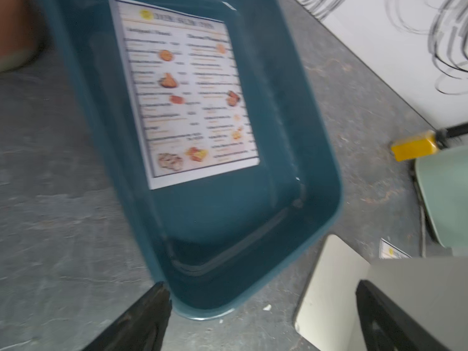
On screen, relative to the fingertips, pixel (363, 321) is lower.
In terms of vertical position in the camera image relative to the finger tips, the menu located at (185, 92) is further up.
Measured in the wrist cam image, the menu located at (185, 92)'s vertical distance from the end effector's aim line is 5 cm up.
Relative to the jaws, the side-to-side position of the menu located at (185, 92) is 9 cm to the left.
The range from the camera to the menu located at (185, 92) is 26 cm.
